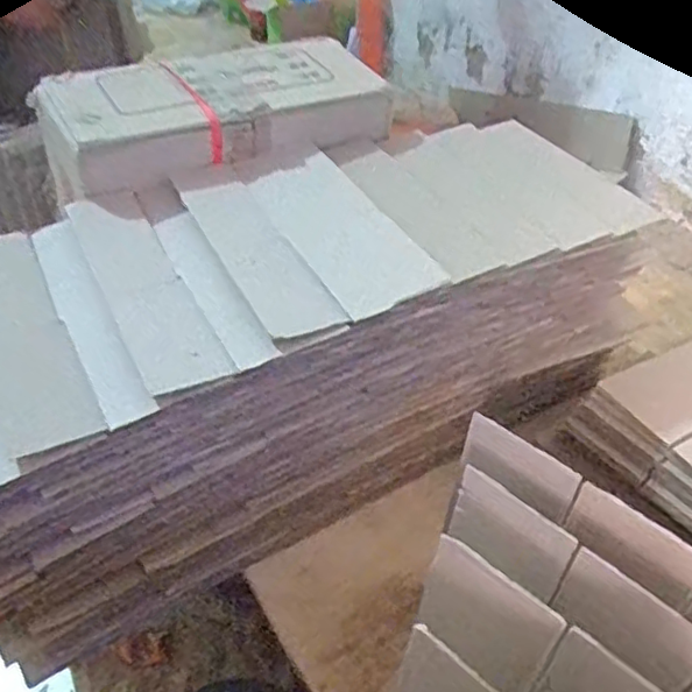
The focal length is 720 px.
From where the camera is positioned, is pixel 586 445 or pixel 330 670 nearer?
pixel 330 670

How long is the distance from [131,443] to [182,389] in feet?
0.147

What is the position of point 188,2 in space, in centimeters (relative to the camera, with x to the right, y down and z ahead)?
(-36.4, -79.1, 166.8)

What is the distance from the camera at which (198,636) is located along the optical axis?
2.095ft

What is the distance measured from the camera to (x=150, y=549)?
497 mm

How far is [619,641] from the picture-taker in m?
0.402

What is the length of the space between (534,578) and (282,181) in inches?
13.65

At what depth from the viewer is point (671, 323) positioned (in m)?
0.857

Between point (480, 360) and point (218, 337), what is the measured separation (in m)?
0.225

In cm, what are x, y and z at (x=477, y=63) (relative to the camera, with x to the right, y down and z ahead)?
(22.3, -48.2, 123.3)

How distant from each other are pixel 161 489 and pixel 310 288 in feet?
0.535

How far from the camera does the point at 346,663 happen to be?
53.8 centimetres

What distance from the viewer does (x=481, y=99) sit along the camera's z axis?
124.8cm

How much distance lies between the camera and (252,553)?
577 mm

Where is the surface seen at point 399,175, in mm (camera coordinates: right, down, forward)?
(44, -140, 594)

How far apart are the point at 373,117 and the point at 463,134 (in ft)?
0.287

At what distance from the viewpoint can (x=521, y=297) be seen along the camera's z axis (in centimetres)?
54.9

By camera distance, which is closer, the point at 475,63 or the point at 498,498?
the point at 498,498

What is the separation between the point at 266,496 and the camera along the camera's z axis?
53.8 centimetres

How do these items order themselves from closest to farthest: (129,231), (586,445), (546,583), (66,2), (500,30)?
(546,583) → (129,231) → (586,445) → (66,2) → (500,30)

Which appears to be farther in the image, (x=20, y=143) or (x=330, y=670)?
(x=20, y=143)

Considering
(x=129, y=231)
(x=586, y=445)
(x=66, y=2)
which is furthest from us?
(x=66, y=2)

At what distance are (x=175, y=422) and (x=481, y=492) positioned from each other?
0.192 meters
